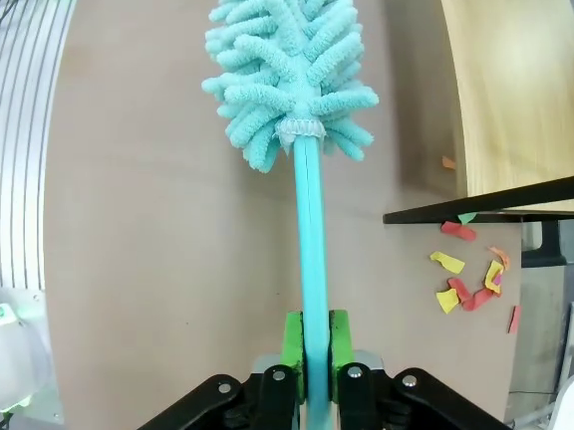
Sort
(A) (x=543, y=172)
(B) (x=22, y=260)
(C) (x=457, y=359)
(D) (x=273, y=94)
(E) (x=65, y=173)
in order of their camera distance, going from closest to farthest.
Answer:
(D) (x=273, y=94) < (A) (x=543, y=172) < (E) (x=65, y=173) < (C) (x=457, y=359) < (B) (x=22, y=260)

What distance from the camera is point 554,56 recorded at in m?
0.25

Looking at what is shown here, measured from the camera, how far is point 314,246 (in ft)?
0.40

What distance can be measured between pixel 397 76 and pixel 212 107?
22.2 cm

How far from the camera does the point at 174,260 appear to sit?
368 mm

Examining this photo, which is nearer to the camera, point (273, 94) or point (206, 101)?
point (273, 94)

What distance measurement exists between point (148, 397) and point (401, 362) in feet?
0.98

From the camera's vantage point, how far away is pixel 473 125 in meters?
0.23

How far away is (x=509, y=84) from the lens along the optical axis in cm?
24.2

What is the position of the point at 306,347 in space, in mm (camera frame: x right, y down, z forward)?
(7, 47, 121)

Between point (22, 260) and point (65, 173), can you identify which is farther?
point (22, 260)

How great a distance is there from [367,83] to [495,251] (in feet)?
0.86

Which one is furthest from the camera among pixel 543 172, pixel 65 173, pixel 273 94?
pixel 65 173

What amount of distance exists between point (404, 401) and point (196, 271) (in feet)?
1.00

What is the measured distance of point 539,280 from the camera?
125.1 cm

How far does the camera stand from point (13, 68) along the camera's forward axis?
1.598ft

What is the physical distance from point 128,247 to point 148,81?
0.624ft

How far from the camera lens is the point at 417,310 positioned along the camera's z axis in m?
0.39

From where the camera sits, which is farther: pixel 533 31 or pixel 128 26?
pixel 128 26

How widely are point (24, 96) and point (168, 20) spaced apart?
13.29 inches

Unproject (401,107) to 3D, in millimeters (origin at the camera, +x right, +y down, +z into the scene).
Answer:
(135, -130, 400)

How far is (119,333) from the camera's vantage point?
0.36 meters

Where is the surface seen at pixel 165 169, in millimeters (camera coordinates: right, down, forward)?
(-131, -50, 372)
